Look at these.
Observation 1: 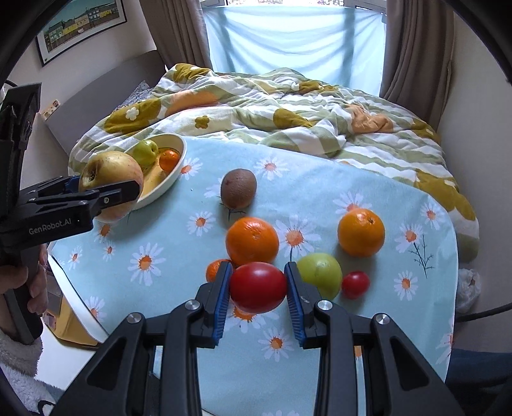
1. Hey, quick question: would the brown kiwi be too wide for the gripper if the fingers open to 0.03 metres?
Yes
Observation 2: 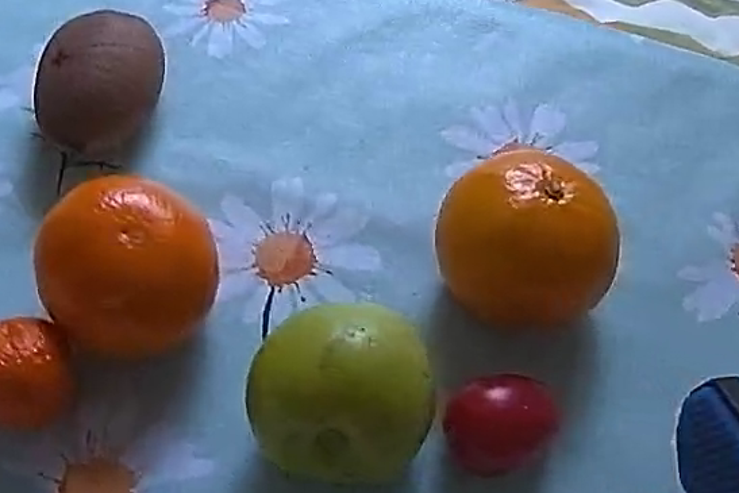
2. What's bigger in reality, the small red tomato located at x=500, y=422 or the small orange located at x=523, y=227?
The small orange
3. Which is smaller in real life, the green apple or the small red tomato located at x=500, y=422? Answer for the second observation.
The small red tomato
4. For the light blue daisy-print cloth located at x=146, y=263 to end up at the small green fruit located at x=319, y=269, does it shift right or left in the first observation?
Right
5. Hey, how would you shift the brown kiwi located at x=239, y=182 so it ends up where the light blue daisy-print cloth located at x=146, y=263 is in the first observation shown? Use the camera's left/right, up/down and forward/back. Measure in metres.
0.131 metres to the left / 0.110 metres down / 0.014 metres back
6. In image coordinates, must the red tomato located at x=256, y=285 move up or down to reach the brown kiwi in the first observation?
Up
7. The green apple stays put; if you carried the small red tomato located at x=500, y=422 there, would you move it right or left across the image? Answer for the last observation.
Left
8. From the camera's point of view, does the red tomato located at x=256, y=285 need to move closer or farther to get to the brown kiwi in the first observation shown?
Farther
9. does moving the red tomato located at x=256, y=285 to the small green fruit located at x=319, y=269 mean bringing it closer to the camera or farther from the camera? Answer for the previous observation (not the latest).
Farther
